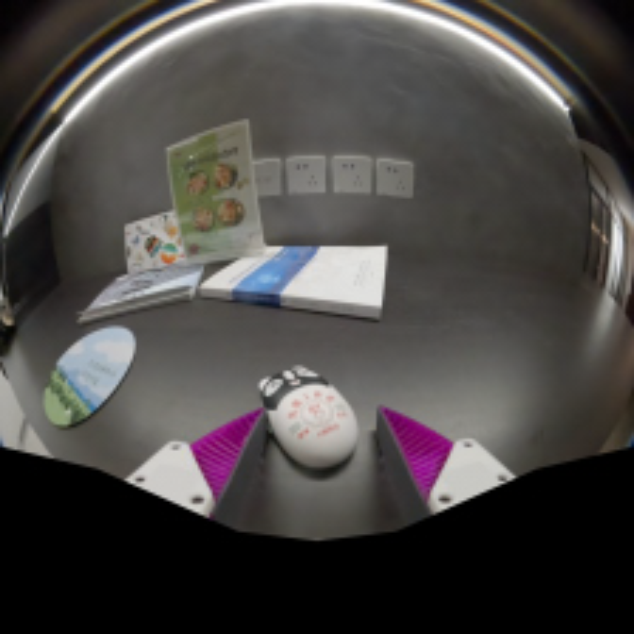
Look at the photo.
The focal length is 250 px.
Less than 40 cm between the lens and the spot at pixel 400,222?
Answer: no
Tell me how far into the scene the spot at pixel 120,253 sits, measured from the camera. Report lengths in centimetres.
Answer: 59.6 cm
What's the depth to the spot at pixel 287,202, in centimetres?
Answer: 53.3 cm
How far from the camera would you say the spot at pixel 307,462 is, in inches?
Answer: 5.3 in
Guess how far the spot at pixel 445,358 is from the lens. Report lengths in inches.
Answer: 10.1 in
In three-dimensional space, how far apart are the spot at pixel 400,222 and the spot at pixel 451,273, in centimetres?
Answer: 17.4 cm
